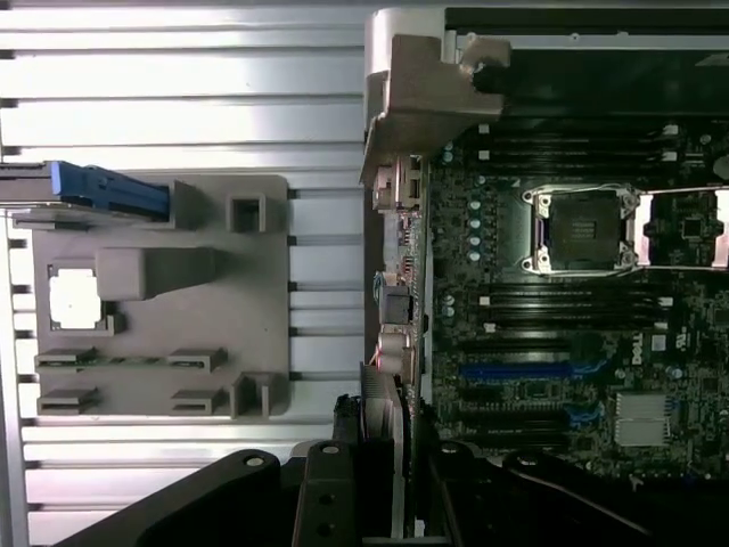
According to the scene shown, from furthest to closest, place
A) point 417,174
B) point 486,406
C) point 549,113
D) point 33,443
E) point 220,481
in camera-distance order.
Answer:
point 33,443, point 486,406, point 549,113, point 417,174, point 220,481

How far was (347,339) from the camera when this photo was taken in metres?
0.39

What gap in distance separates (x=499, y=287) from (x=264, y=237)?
0.20 m

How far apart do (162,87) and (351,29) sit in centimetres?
16.8

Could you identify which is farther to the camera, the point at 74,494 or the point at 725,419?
the point at 74,494

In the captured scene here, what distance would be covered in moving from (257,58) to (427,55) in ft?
1.09

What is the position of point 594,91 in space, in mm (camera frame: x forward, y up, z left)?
(292, 123, -152)

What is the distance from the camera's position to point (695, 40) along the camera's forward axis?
212mm

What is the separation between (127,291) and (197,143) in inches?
7.35

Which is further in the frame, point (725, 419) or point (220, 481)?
point (725, 419)

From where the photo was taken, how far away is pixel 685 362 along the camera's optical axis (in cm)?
37.5

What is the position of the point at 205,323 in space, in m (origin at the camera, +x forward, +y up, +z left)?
(0.386, -0.038, 0.136)

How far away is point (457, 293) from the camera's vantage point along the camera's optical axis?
37.0 centimetres

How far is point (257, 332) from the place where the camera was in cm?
38.7

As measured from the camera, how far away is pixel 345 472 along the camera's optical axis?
0.09 meters

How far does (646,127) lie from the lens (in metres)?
0.36

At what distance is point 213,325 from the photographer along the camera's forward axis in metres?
0.39

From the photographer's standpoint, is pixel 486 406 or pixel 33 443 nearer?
pixel 486 406

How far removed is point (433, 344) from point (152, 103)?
31.5 centimetres

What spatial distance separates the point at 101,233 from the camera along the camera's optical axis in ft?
1.24

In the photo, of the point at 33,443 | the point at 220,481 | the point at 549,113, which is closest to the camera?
the point at 220,481

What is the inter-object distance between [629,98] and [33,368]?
530 millimetres

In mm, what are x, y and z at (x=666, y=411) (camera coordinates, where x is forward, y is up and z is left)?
(373, -112, -255)
